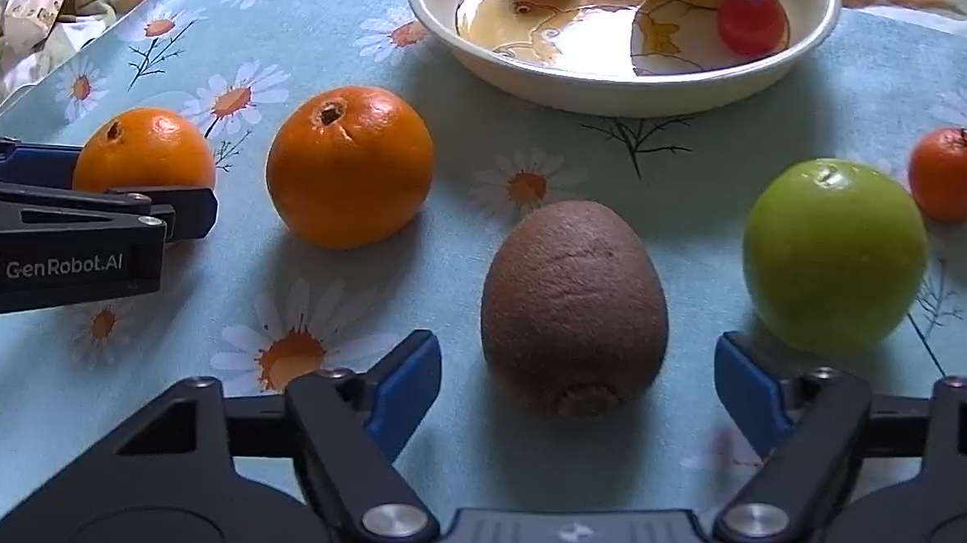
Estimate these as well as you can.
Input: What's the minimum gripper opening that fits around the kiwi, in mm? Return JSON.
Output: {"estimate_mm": 47}
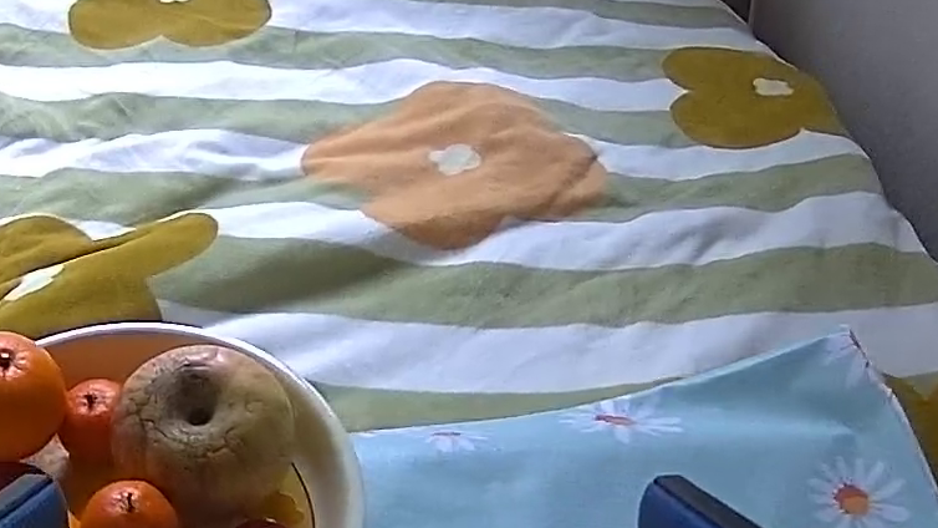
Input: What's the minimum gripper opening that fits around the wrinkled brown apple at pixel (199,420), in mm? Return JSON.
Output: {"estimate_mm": 70}
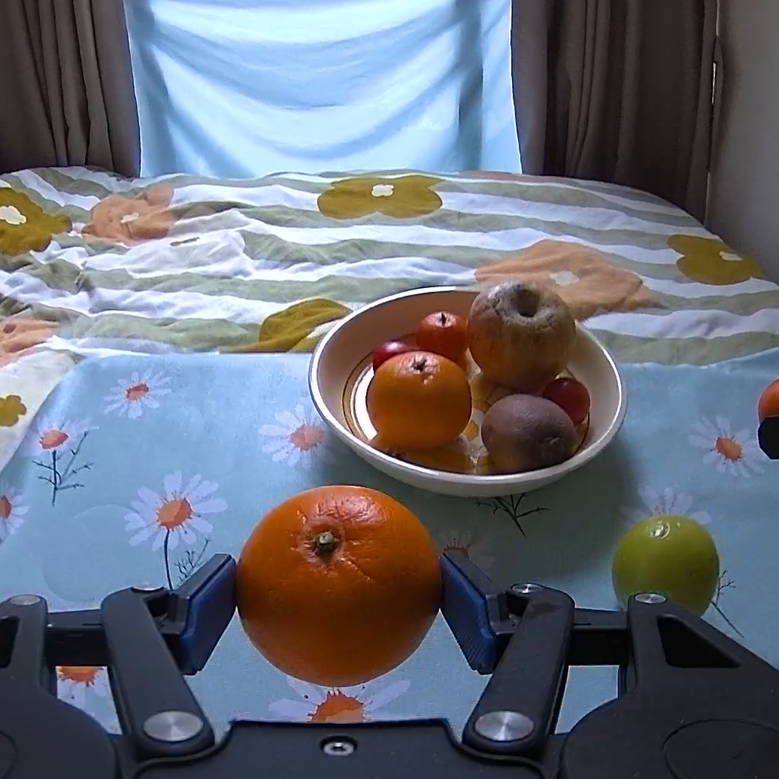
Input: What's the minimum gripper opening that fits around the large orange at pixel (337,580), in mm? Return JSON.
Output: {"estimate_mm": 52}
